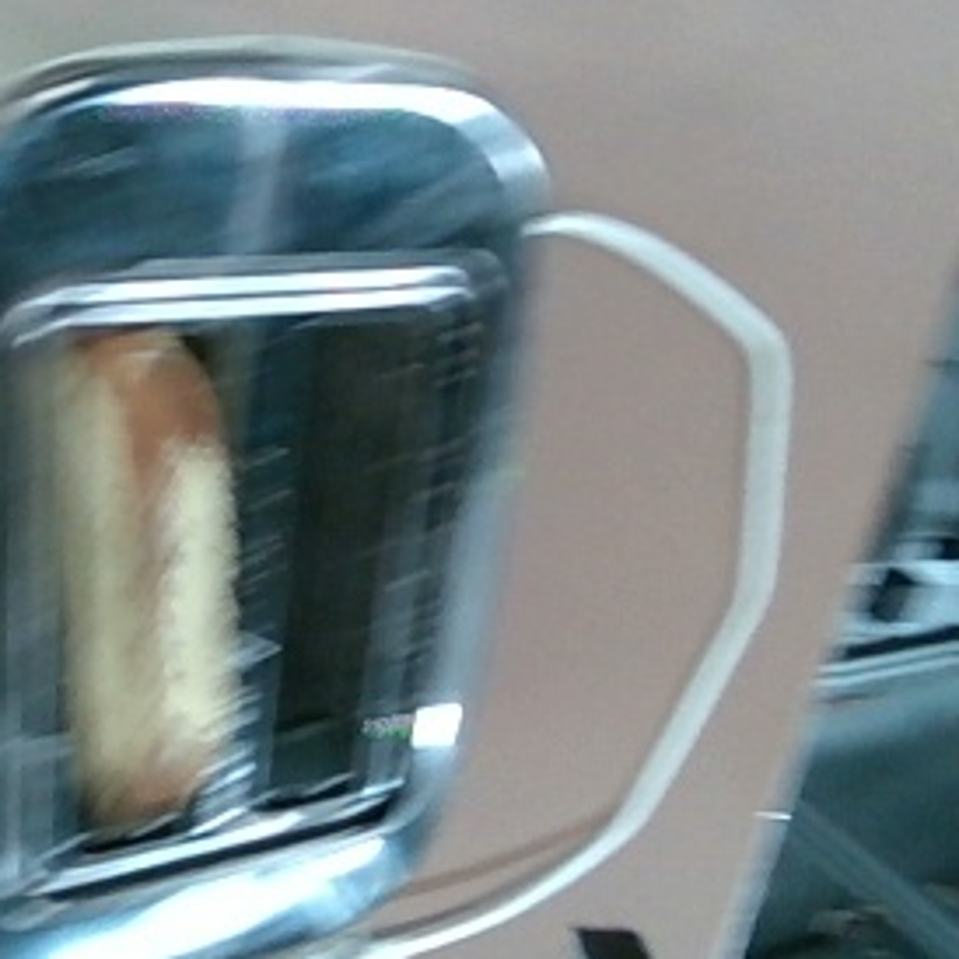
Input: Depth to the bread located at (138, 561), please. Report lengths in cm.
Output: Estimated at 30.1 cm.
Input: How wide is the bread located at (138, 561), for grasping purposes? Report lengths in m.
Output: Just about 0.039 m.
